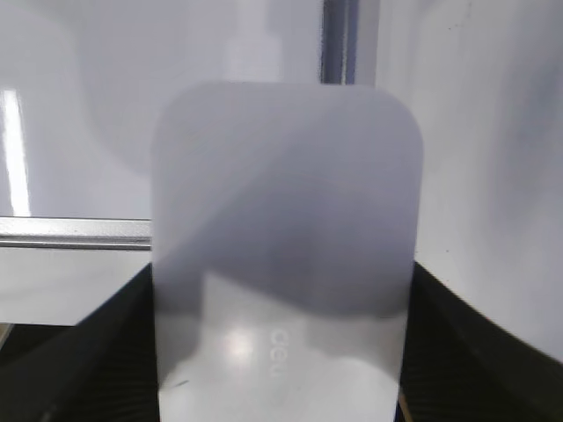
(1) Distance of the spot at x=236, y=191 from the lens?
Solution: ~3.9 in.
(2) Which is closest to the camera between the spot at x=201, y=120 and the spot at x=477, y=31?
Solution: The spot at x=201, y=120.
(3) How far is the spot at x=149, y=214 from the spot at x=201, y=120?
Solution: ~6.6 in.
